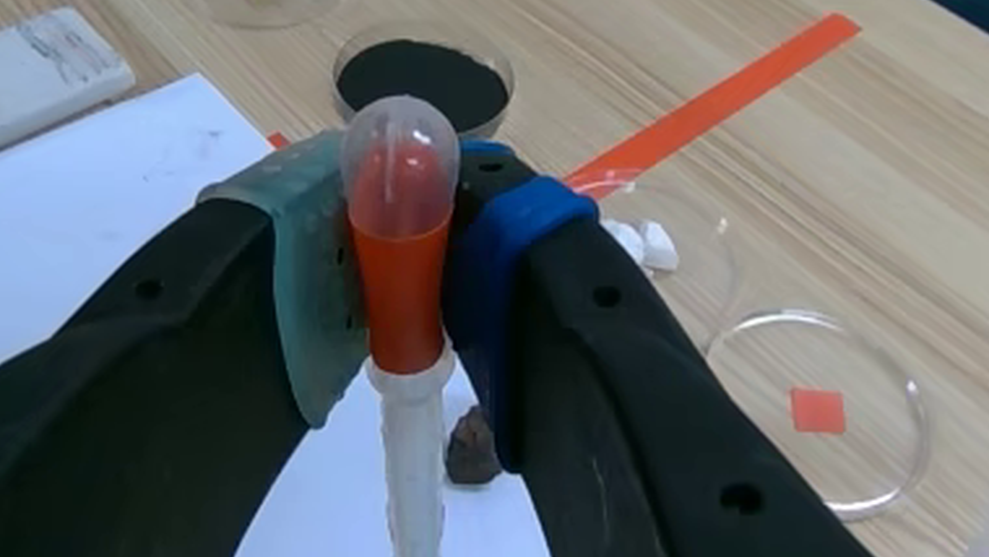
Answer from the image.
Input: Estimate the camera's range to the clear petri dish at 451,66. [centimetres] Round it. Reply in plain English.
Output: The depth of the clear petri dish at 451,66 is 53 centimeters.
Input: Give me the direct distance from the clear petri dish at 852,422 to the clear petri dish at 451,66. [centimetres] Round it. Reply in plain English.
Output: Measured in 3D, the distance from the clear petri dish at 852,422 to the clear petri dish at 451,66 is 26 centimeters.
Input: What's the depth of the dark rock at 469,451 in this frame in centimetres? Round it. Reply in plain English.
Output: The camera is separated from the dark rock at 469,451 by 37 centimeters.
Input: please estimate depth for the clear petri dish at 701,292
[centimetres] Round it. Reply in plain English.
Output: Measured from the camera, the clear petri dish at 701,292 is 45 centimeters away.
